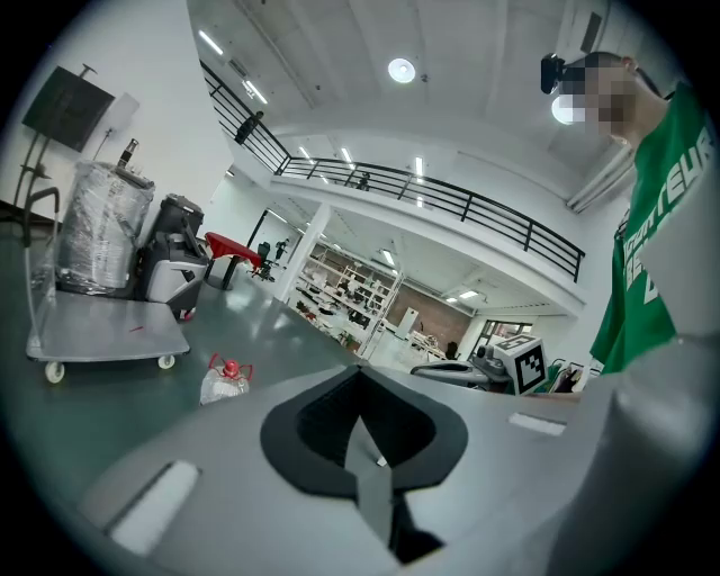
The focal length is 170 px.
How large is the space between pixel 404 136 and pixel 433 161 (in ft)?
5.314

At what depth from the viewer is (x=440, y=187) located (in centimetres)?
312.5

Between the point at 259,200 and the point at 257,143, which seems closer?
the point at 257,143

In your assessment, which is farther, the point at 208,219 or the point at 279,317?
the point at 208,219

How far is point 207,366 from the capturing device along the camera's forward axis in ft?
3.331

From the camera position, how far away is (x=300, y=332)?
2.774 m

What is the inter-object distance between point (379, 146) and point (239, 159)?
15.014 feet

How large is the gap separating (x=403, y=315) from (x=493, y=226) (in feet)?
18.315

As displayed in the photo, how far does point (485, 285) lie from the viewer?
388.5 cm

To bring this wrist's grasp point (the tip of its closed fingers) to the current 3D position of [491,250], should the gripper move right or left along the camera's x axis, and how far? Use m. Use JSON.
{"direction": "right", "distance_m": 2.146}

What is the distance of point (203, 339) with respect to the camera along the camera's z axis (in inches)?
48.62

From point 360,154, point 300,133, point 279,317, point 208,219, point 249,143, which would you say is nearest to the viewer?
point 279,317

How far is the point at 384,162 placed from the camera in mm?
5716

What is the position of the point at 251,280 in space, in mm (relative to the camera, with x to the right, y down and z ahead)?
(-2763, -127, 3967)

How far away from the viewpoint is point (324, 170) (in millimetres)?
4194

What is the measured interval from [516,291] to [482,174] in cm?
285.1

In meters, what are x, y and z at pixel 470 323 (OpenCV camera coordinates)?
(5.060, 1.716, 6.831)

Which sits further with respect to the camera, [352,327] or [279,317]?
[352,327]

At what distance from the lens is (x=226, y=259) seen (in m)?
4.190

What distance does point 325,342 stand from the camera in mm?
2917

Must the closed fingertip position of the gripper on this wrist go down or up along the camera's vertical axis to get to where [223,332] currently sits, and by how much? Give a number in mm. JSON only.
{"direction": "down", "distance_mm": 454}

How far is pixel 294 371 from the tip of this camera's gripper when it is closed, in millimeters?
1912

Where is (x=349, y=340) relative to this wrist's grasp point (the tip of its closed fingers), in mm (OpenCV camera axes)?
(-205, 1063, 3265)

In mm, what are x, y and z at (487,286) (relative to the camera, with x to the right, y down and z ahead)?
(3390, 18, 3878)

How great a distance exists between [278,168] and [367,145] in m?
3.361

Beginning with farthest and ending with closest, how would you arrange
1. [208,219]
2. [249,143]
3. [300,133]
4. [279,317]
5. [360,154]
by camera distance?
[360,154]
[300,133]
[208,219]
[249,143]
[279,317]

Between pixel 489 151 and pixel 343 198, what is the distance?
3531 millimetres
